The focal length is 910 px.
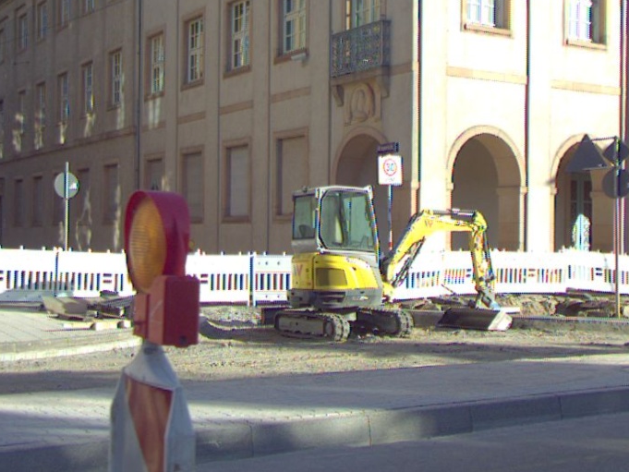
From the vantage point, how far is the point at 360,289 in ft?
49.1

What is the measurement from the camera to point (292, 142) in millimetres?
24539

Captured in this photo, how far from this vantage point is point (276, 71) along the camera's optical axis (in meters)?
24.8

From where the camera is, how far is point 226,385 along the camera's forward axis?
7.51 metres

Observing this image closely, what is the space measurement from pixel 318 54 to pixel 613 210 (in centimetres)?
856

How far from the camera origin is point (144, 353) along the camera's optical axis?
11416 millimetres

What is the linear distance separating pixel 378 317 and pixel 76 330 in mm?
5204

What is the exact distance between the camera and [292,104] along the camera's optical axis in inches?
950

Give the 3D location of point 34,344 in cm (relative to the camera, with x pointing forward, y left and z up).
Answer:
(1163, 369, -136)

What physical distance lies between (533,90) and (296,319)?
1057 cm

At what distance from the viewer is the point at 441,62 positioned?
21.0 meters

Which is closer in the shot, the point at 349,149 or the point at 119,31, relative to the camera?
the point at 349,149

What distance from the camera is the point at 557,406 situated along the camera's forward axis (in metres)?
7.85

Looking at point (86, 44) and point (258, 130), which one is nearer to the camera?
point (258, 130)

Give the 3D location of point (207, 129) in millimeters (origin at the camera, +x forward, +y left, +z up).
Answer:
(27821, 3347, 3155)

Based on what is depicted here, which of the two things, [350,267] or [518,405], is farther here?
[350,267]

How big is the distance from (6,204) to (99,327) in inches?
1349

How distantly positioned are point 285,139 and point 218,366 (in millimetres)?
14652

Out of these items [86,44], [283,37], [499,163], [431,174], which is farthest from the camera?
[86,44]

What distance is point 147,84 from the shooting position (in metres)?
31.9

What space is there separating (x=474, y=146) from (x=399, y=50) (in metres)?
5.69

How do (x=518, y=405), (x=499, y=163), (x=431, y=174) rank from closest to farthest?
(x=518, y=405) < (x=431, y=174) < (x=499, y=163)

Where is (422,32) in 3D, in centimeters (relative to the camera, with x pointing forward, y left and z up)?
(2076, -236, 437)
